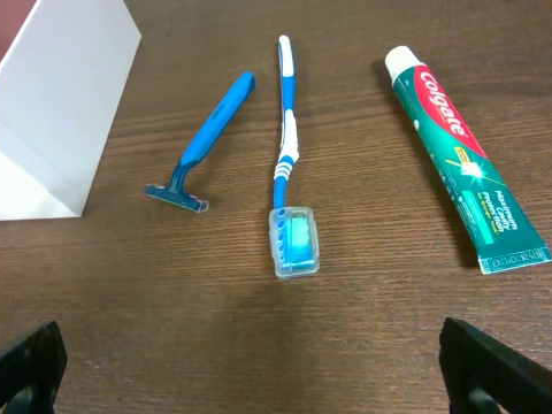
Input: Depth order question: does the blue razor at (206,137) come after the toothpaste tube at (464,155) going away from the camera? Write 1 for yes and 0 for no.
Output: 1
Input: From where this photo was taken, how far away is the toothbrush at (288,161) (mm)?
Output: About 220 mm
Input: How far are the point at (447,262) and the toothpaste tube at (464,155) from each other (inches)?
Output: About 2 in
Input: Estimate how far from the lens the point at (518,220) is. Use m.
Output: About 0.18 m
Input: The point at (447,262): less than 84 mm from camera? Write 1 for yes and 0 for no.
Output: 0
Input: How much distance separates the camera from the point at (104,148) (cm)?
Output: About 26 cm
